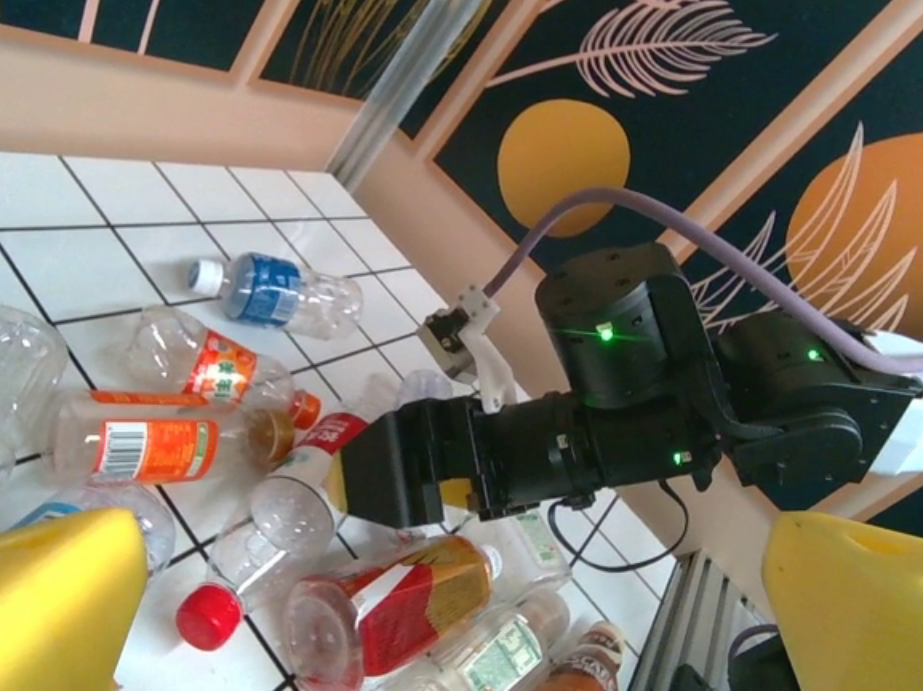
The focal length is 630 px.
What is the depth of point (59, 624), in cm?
7.6
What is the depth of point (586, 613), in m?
0.587
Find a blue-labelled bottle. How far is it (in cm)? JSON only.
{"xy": [261, 290], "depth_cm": 55.2}
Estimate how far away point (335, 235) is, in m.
0.808
